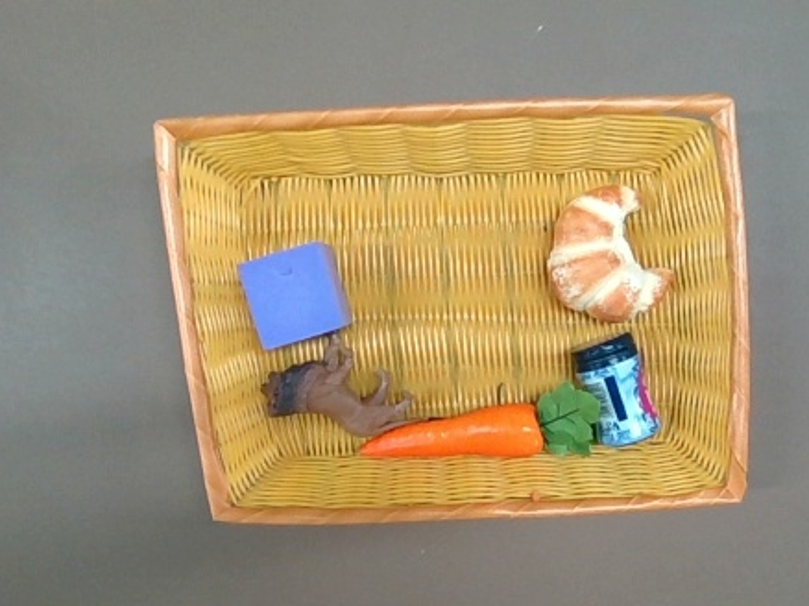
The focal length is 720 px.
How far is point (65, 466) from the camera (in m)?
0.577
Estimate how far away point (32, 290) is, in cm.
55.9
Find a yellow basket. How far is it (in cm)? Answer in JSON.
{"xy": [453, 490], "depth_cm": 53.3}
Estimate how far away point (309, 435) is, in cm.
57.0
